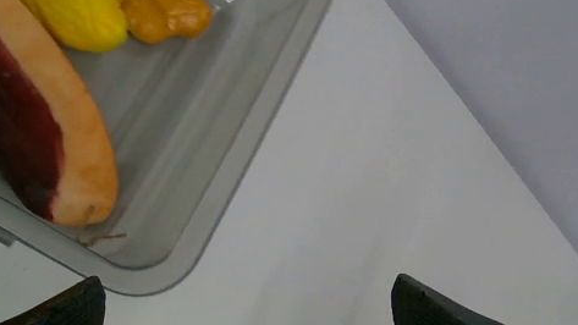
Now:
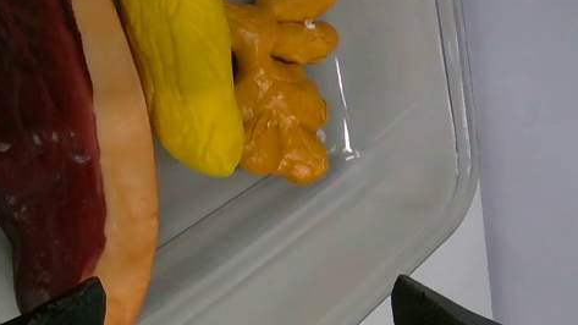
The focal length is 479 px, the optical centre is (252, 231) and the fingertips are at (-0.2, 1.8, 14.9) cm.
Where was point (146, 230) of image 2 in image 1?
[85, 106]
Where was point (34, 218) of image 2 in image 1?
out of view
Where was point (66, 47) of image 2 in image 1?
out of view
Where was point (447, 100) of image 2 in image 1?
out of view
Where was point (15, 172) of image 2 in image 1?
out of view
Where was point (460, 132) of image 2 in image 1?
out of view
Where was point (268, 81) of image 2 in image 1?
out of view
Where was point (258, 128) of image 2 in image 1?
[133, 1]
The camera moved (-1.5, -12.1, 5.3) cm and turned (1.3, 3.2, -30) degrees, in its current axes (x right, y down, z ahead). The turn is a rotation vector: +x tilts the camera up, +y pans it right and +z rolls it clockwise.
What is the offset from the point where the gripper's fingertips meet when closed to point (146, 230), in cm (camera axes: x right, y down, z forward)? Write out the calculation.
Same point in image 1: (85, 106)
Lens distortion: small
With the camera's turn undone = (85, 106) rotated by (-1.3, -3.2, 30) degrees = (141, 41)
Shift in y = 41 - 230 = -189 px
Pixels from centre = 41 - 231 = -190 px
Depth = (focal length * move down - pixels from centre * move ahead) / shift = (479 * (-12.1) - (-190) * 5.3) / (-189) = (-5795.9 - (-1007)) / (-189) = -4788.9 / (-189) = 25.3 cm
Right of the camera = (x - centre x) * depth / focal length = (146 - 252) * 25.3 / 479 = -5.6 cm
Down from the camera = (y - centre y) * depth / focal length = (230 - 231) * 25.3 / 479 = -0.1 cm
Offset = (right, down, depth) - fingertips = (-5.6, -0.1, 25.3) - (-0.2, 1.8, 14.9) = (-5.4, -1.9, 10.4) cm
If I closed now, would that point be between the fingertips? no
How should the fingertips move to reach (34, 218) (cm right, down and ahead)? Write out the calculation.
Same point in image 1: out of view, so can't triangulate
Depth by eye ~ 22.5 cm
Right of the camera = (x - centre x) * depth / focal length = (34 - 252) * 22.5 / 479 = -10.2 cm
Down from the camera = (y - centre y) * depth / focal length = (218 - 231) * 22.5 / 479 = -0.6 cm
Offset = (right, down, depth) - fingertips = (-10.2, -0.6, 22.5) - (-0.2, 1.8, 14.9) = (-10.0, -2.4, 7.6) cm
If I closed now, would that point be between the fingertips? no
